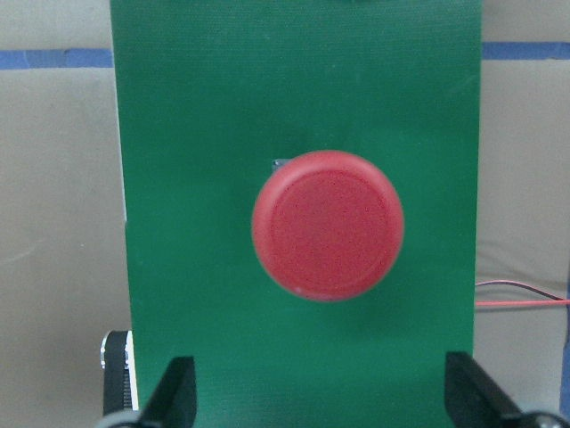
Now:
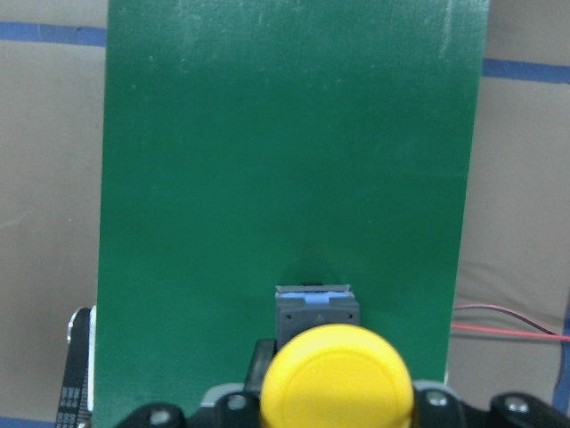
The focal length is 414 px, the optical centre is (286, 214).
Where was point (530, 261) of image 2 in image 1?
[532, 233]
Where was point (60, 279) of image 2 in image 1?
[79, 304]
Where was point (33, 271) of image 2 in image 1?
[51, 299]
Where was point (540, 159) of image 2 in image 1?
[534, 135]
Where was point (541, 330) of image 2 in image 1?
[548, 296]
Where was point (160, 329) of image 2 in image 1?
[199, 346]
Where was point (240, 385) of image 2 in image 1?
on the gripper
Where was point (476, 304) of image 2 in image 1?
[485, 279]
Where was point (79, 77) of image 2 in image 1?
[73, 100]
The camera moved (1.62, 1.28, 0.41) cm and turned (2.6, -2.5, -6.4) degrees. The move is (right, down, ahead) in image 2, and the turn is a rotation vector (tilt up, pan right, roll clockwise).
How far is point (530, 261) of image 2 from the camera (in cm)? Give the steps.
Same point in image 1: (532, 233)
Lens distortion: small
Without the rotation = (532, 233) rotated by (-2.6, 2.5, 6.4) degrees = (553, 282)
Shift in x = 553 - 530 = 23 px
Pixels from centre = 553 - 286 = 267 px
Depth = (focal length × move right - pixels from centre × move ahead) / shift = (414 × 1.62 - 267 × 0.41) / 23 = (670.68 - 109.47) / 23 = 561.21 / 23 = 24.4 cm
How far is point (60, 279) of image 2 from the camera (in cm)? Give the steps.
Same point in image 1: (79, 304)
Lens distortion: small
Without the rotation = (79, 304) rotated by (-2.6, 2.5, 6.4) degrees = (90, 299)
Shift in x = 90 - 60 = 30 px
Pixels from centre = 90 - 286 = -196 px
Depth = (focal length × move right - pixels from centre × move ahead) / shift = (414 × 1.62 - (-196) × 0.41) / 30 = (670.68 - (-80.36)) / 30 = 751.04 / 30 = 25.0 cm
